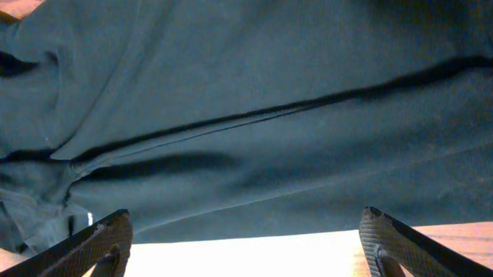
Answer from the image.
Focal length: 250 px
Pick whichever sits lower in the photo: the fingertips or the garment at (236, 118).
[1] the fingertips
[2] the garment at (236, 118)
[1] the fingertips
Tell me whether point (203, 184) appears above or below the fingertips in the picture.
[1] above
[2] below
[1] above
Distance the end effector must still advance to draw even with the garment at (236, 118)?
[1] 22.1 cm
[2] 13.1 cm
[2] 13.1 cm
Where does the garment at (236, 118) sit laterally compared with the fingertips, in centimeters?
left 0.7 cm
